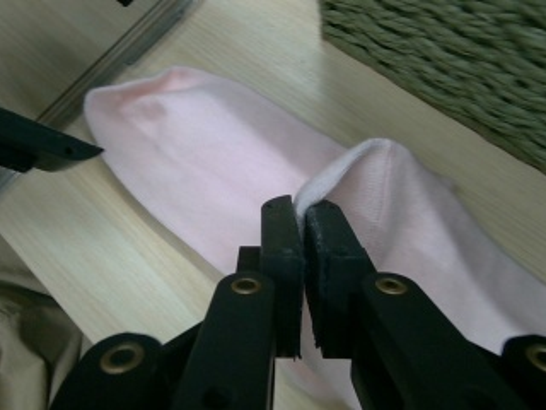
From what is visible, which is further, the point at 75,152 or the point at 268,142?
the point at 268,142

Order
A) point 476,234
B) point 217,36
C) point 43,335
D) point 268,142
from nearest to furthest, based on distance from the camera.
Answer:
point 476,234 < point 268,142 < point 217,36 < point 43,335

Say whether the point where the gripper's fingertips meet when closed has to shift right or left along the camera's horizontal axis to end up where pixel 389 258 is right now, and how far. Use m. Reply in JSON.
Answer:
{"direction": "right", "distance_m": 0.038}

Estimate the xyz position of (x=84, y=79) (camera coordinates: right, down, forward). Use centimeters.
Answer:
(-10.1, -6.7, 19.6)

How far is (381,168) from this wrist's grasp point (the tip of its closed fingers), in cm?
4.7

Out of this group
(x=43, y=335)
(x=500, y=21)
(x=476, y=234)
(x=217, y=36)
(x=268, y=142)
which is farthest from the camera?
(x=43, y=335)

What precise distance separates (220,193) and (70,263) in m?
0.079

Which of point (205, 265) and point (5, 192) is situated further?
point (5, 192)

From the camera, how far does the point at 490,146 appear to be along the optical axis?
0.514 feet

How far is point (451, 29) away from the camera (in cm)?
12.1

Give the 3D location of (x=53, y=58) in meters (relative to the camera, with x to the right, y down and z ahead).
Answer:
(-0.123, -0.082, 0.203)

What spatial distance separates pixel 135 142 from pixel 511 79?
153mm

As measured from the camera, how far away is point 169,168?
0.172 m

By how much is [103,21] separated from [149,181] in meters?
0.104

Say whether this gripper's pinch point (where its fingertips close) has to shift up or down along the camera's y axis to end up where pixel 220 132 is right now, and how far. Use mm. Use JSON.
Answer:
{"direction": "up", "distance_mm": 40}

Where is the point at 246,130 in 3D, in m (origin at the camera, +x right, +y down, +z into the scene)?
(-0.012, -0.034, 0.170)

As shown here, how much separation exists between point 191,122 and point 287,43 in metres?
0.062

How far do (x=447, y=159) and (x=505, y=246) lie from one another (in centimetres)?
4.1

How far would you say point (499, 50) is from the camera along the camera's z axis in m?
0.115

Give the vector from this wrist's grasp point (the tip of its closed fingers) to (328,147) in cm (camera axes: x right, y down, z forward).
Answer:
(1.8, -3.2, 5.3)

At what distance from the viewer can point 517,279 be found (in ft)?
0.463

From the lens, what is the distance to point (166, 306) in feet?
0.531

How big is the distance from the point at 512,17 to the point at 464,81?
34mm

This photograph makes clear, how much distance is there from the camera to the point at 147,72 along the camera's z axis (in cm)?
19.1

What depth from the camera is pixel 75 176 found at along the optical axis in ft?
0.601

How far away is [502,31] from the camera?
0.109 metres

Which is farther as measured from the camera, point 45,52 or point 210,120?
point 45,52
